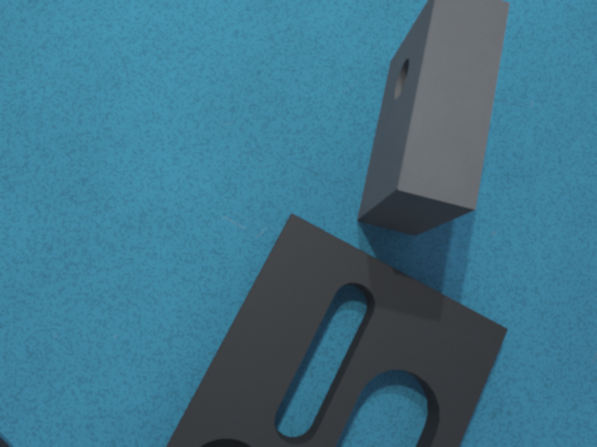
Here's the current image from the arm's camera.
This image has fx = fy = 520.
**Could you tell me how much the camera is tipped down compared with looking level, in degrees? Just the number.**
78

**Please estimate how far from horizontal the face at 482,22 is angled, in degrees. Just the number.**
0

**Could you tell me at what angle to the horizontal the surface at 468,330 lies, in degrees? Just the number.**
0

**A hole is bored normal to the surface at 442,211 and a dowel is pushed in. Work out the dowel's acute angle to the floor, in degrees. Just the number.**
0

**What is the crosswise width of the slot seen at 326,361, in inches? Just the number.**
0.7

